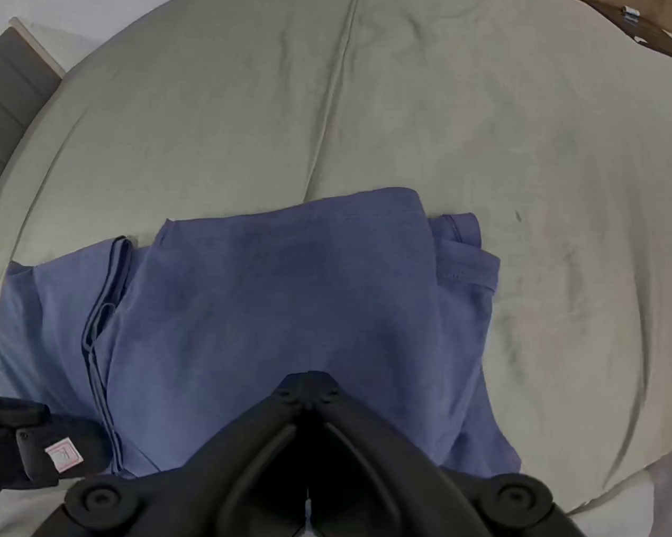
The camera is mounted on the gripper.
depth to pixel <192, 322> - 7 in.
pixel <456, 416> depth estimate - 6 in.
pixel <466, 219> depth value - 6 in.
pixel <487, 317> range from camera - 6 in.
